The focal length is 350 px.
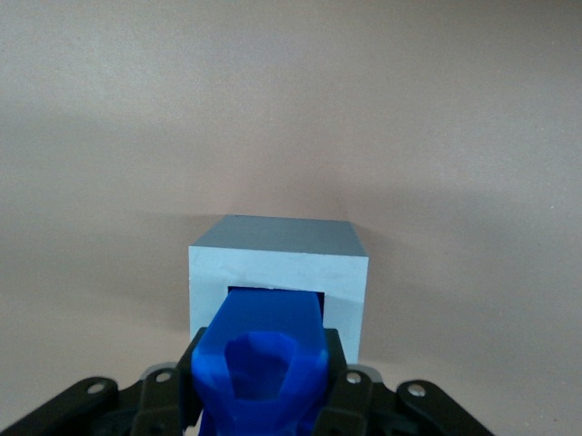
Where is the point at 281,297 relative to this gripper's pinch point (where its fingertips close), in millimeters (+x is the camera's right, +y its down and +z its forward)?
(3, -16, 9)

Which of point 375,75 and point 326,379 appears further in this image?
point 375,75

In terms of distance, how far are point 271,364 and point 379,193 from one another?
0.501 feet

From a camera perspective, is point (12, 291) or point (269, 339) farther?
point (12, 291)

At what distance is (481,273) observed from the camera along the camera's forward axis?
25.4 centimetres

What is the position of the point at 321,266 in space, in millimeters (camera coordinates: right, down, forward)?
(13, 24, 173)

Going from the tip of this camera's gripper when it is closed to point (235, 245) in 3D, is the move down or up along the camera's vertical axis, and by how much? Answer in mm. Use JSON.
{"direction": "up", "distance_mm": 40}

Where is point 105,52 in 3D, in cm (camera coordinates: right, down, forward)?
(-12.4, -10.9, 22.7)

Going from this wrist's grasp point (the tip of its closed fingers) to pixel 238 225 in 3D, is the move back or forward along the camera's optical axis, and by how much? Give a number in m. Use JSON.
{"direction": "forward", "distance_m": 0.064}

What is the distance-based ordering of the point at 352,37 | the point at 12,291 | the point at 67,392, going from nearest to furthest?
the point at 67,392
the point at 352,37
the point at 12,291

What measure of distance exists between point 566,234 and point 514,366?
109 millimetres

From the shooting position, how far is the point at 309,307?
15.3 centimetres

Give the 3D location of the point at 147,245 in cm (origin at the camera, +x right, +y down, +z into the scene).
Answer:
(-10.8, 2.0, 25.5)

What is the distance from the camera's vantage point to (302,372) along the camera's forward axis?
11.1 centimetres

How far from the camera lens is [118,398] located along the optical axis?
0.102 meters

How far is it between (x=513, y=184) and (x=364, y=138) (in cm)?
10.8

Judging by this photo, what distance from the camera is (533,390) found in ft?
0.896

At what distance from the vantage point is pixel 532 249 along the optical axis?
0.816 ft

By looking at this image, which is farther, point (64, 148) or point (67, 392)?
point (64, 148)

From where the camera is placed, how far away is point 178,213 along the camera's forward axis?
0.819ft

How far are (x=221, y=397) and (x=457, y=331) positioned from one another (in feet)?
0.716

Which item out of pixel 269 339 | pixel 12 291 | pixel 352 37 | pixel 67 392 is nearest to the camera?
pixel 67 392

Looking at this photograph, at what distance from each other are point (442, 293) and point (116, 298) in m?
0.245

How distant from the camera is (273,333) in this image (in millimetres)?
127

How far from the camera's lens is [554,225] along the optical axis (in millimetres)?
245

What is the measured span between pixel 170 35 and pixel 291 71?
0.081m

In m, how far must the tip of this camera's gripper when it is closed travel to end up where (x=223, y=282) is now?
0.039
